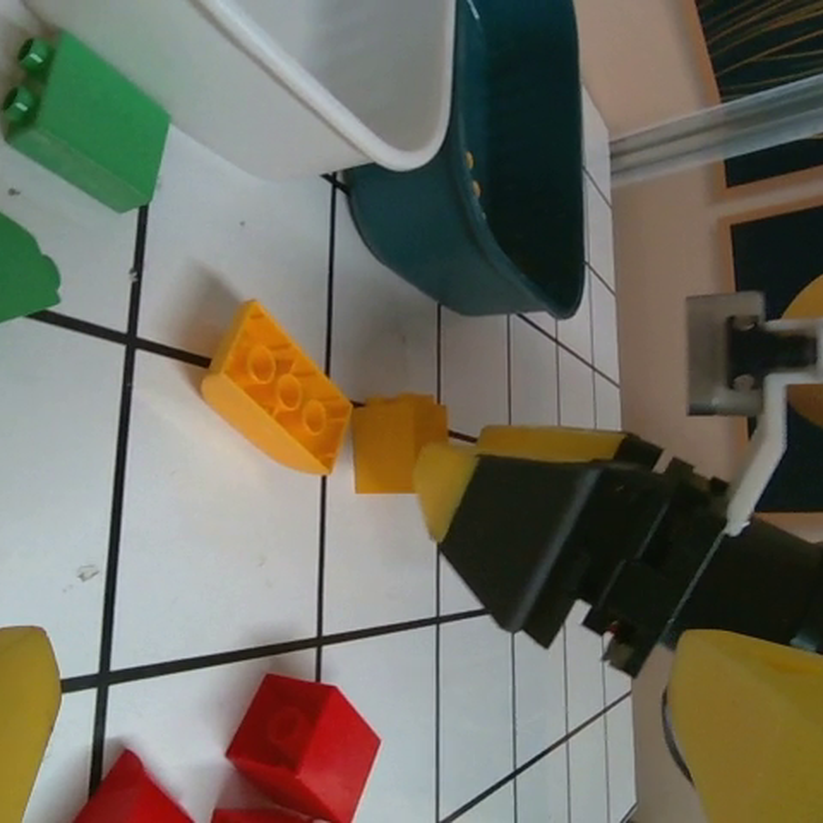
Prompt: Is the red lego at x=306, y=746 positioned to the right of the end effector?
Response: No.

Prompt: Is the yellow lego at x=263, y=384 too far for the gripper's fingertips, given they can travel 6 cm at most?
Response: Yes.

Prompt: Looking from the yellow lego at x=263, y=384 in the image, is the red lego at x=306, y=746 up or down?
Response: Down.

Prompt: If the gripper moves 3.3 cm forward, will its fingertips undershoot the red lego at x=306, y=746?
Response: Yes.

